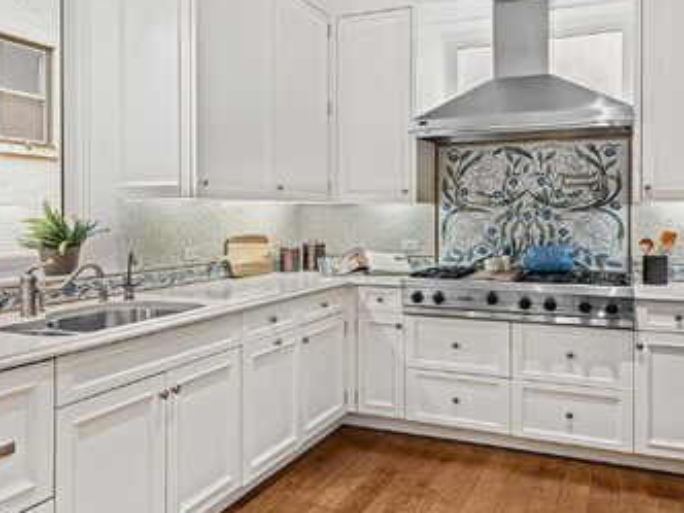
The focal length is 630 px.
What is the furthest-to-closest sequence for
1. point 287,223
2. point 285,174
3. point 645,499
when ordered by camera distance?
point 287,223
point 285,174
point 645,499

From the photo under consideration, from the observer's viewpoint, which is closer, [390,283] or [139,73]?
[139,73]

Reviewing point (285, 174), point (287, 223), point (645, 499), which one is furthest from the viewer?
point (287, 223)

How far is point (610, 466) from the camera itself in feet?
10.4

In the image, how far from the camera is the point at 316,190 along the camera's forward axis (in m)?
3.86

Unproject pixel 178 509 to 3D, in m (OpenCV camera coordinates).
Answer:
(-0.60, 0.93, 2.41)

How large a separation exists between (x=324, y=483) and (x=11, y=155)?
6.62ft

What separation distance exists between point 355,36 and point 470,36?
76 cm

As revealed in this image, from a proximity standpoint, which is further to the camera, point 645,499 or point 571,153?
point 571,153

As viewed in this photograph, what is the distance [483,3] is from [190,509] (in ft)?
10.0

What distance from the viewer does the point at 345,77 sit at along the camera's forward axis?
12.9 feet

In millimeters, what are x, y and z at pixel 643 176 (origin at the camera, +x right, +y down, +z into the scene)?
(1577, -422, 3168)

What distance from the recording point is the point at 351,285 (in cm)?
364

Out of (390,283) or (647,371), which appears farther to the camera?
(390,283)

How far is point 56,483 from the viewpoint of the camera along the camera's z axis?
1.92 meters

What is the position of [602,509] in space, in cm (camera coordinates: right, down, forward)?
(113, 109, 272)

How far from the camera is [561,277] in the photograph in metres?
3.34

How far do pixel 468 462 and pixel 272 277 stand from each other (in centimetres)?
151

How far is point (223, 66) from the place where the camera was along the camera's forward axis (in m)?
3.03

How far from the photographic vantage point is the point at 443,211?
3.99 metres

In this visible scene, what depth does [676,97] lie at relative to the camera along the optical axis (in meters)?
3.06

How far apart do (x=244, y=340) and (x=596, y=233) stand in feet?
7.02

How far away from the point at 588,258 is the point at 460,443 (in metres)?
1.29
